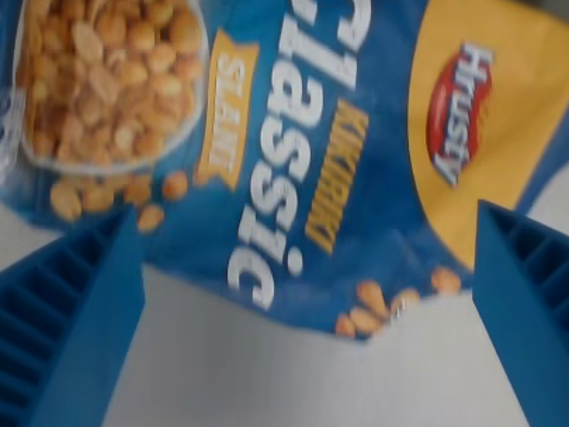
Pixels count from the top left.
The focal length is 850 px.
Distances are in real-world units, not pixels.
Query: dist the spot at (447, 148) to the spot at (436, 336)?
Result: 0.096 metres
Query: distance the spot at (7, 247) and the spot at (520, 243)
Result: 0.245 metres
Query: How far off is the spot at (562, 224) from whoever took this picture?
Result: 0.328 metres
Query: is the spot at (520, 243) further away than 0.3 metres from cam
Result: no
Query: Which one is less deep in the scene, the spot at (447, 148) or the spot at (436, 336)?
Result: the spot at (447, 148)
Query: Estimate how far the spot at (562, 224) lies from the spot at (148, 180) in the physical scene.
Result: 0.160 metres
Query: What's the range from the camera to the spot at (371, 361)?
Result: 0.353 metres
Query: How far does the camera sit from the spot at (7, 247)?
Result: 0.333 metres
